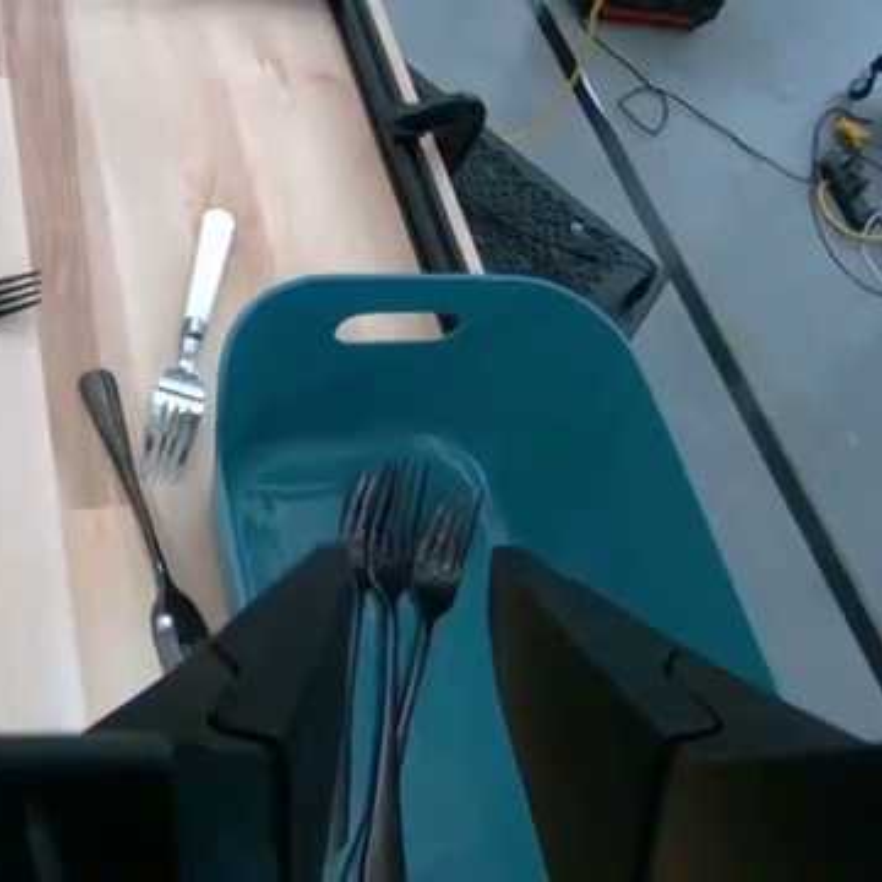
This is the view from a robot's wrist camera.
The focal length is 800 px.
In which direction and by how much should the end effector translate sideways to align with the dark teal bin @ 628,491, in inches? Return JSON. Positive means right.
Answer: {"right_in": 4}
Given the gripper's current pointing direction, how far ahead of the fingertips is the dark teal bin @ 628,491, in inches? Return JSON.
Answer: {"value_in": 9}
